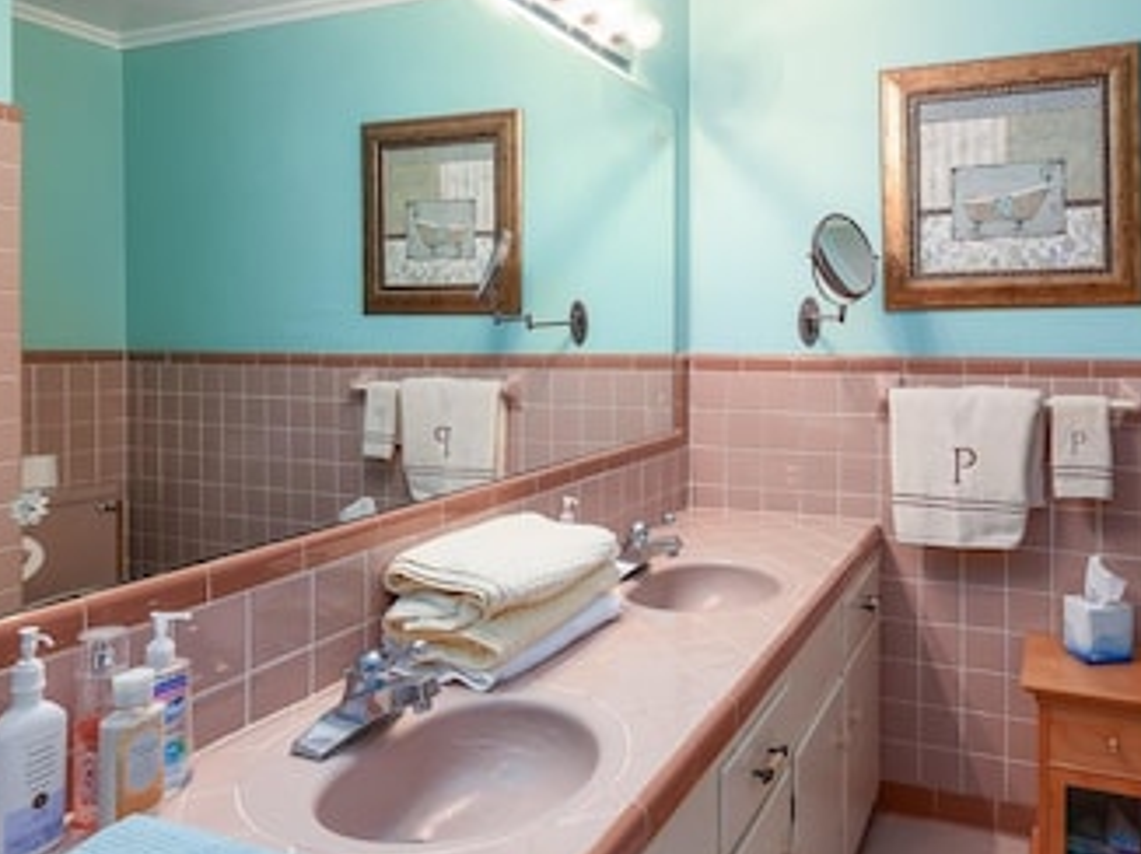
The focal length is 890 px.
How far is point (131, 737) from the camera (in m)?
0.873
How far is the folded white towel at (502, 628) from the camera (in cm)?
124.8
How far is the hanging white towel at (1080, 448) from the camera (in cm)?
206.2
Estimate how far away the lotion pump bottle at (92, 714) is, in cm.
88.8
